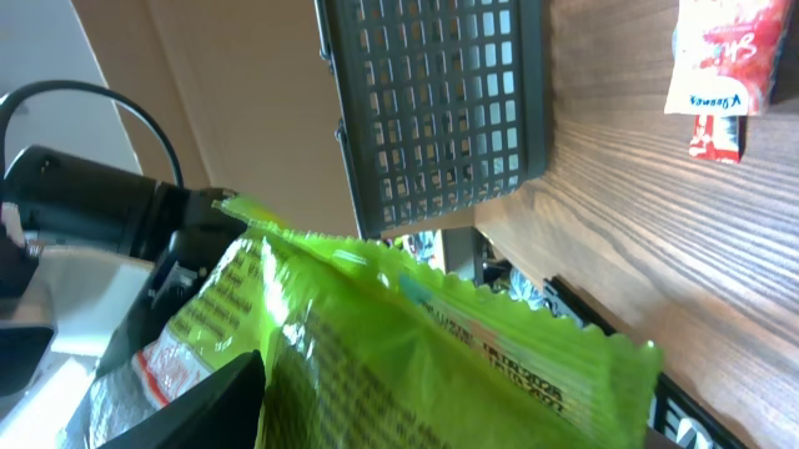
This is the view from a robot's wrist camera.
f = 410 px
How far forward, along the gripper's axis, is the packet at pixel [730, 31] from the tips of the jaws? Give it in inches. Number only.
7.7
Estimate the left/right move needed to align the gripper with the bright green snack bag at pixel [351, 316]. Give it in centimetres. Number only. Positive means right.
-1.0
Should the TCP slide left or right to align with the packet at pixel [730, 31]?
right
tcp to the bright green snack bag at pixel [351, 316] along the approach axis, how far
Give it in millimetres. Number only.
7
